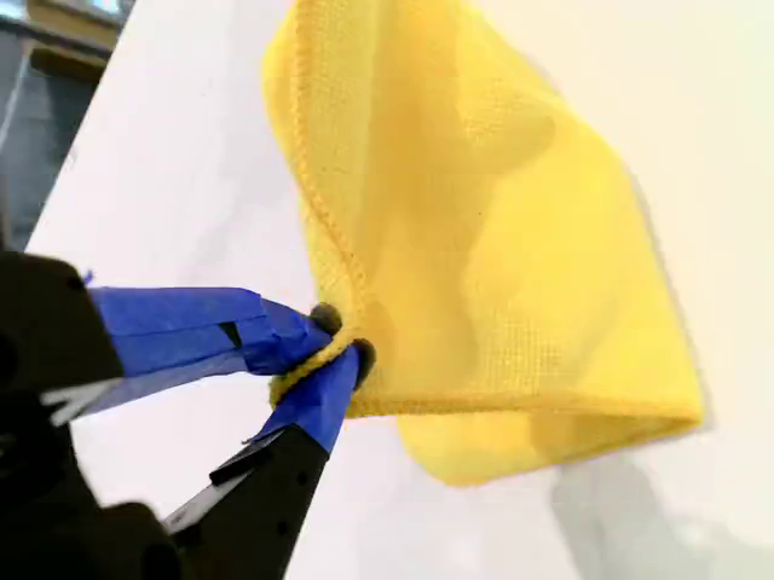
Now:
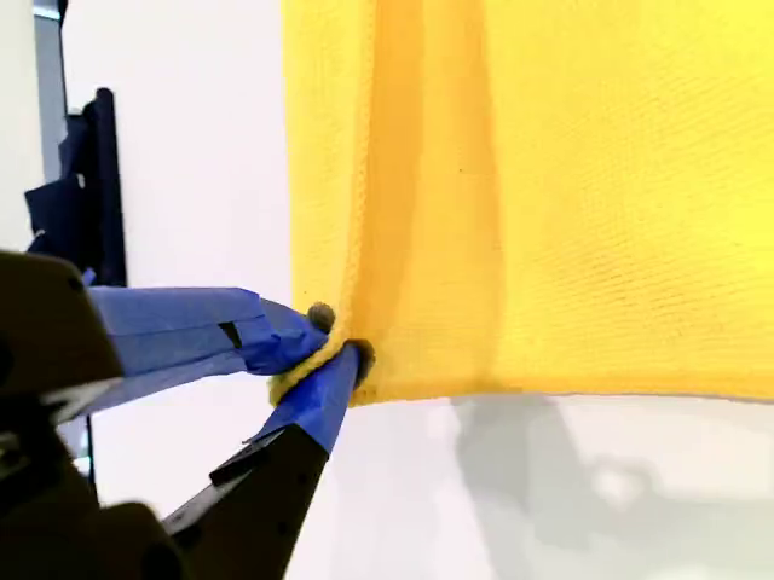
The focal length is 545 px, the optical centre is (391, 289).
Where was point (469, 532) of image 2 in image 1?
out of view
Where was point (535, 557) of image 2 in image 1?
out of view
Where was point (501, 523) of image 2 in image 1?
out of view
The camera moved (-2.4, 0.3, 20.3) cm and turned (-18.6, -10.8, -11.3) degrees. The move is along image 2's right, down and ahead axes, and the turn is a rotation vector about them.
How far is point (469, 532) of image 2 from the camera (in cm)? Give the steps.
In image 1: out of view, so can't triangulate
Depth by eye ≈ 19.1 cm
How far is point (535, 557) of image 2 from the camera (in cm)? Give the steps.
In image 1: out of view, so can't triangulate
Depth by eye ≈ 17.1 cm
